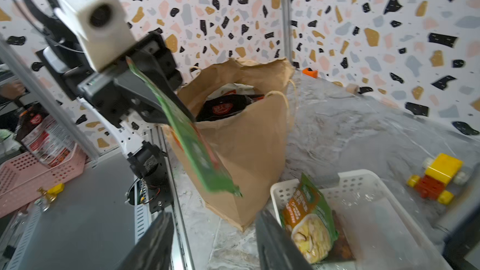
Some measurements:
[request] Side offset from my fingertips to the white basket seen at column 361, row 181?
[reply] 11.8 in to the right.
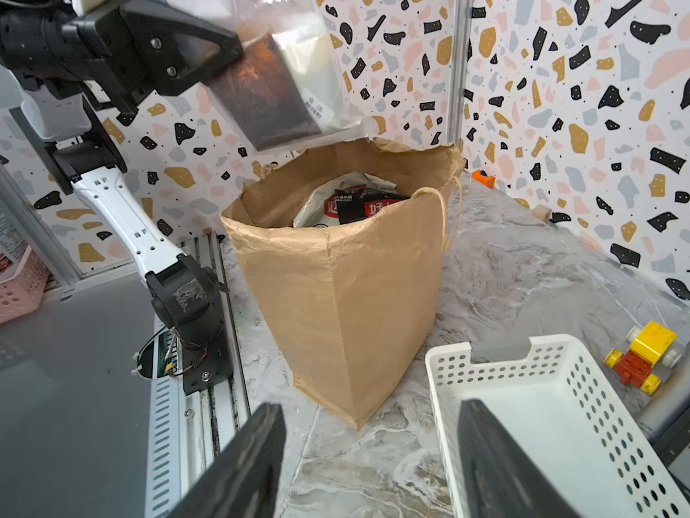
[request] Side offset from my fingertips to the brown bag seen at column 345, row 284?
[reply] 1.1 in to the left.
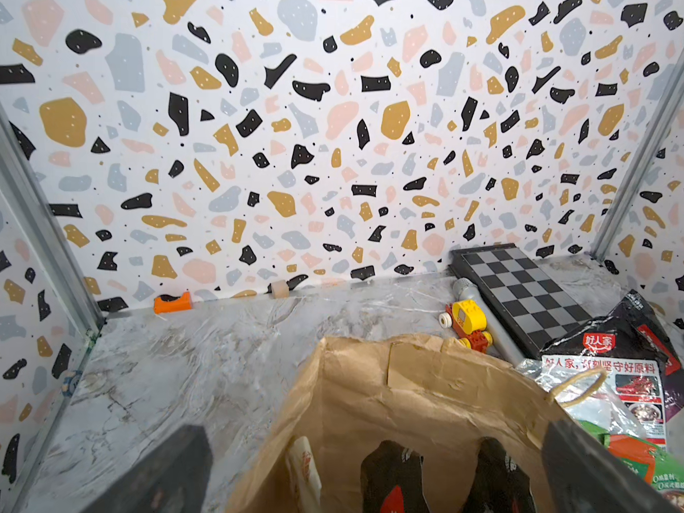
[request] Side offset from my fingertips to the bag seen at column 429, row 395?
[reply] 1.6 in to the right.
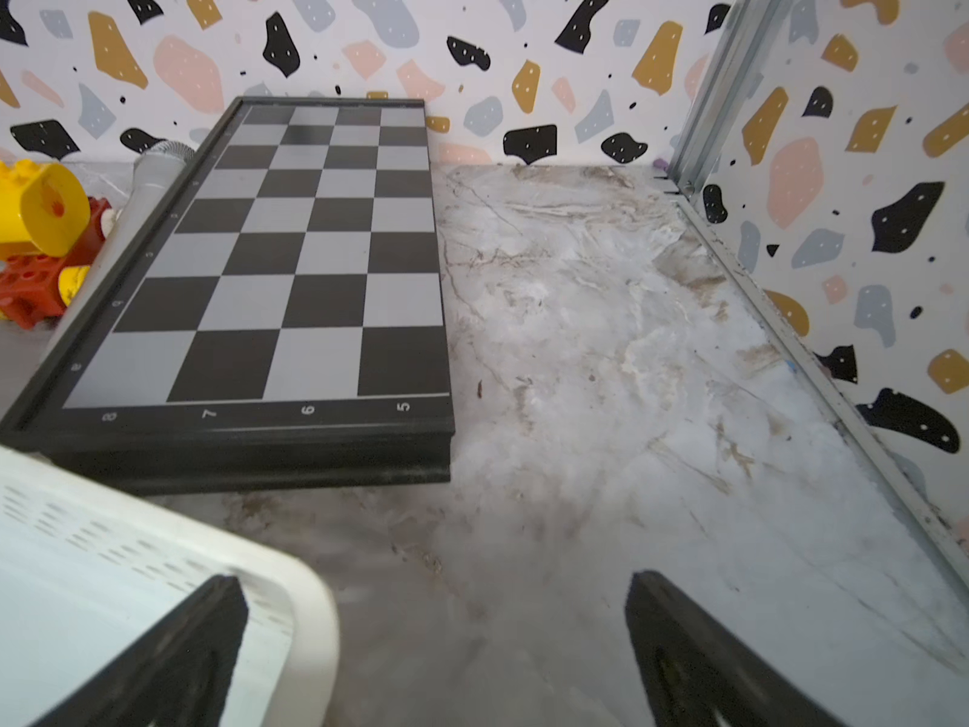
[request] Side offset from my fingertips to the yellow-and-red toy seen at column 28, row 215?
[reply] 9.1 in to the left.
